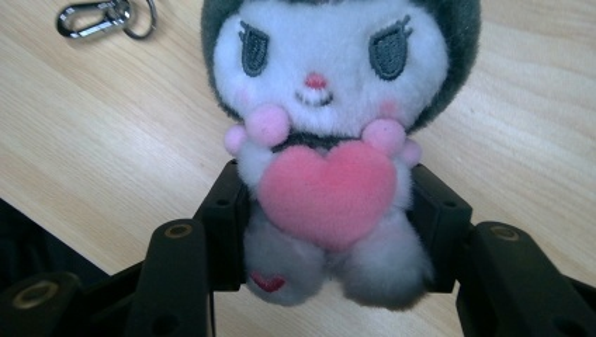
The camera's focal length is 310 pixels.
Which is at less depth: the spot at pixel <187, 21> or the spot at pixel <383, 184>?
[a] the spot at pixel <383, 184>
[b] the spot at pixel <187, 21>
a

From the camera, how far is the spot at pixel <498, 150>?
[a] 29.0 centimetres
[b] 17.1 centimetres
b

Distance from camera to the spot at pixel <101, 249>: does it exceed 9 centimetres?
[a] Yes
[b] No
a

The spot at pixel <350, 236> or the spot at pixel <411, 316>: which one is farther away from the camera?
[a] the spot at pixel <350, 236>
[b] the spot at pixel <411, 316>
b

